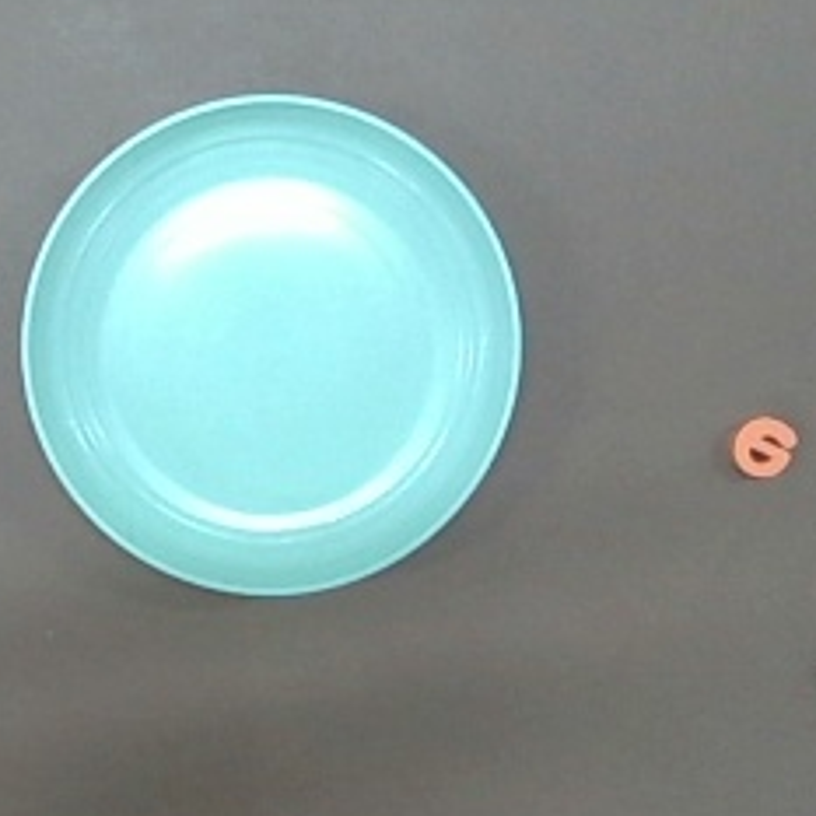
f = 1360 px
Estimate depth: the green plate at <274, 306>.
55.4 centimeters.

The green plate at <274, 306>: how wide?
I'd say 19.5 centimeters.

